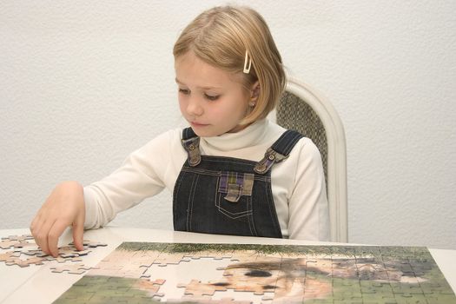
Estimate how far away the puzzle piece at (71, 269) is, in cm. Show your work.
Opposite edges: (50, 267), (93, 267)
Actual size ≈ 6.7 cm
Size in pixels = 93 - 50 = 43 px
Focal length ≈ 670 px
Depth = focal length · actual size / size in pixels = 670 · 6.7 / 43 = 104.4 cm
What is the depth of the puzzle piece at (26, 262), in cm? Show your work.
Opposite edges: (4, 262), (43, 262)
Actual size ≈ 6.5 cm
Size in pixels = 43 - 4 = 39 px
Depth = focal length · actual size / size in pixels = 670 · 6.5 / 39 = 111.7 cm
